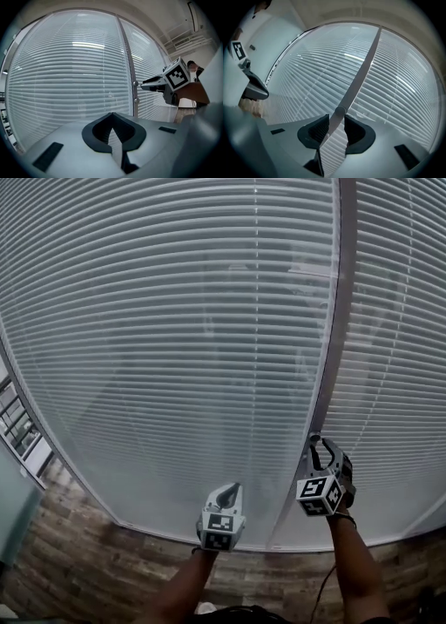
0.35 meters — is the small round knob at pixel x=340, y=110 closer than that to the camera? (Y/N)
Y

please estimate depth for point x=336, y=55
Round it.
0.26 meters

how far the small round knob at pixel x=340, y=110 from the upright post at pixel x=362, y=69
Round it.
0.17 meters

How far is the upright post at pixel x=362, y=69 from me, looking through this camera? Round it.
0.18 meters

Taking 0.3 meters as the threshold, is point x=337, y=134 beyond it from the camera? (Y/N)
N

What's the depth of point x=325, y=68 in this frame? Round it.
0.24 meters

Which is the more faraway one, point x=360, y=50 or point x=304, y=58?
point x=304, y=58

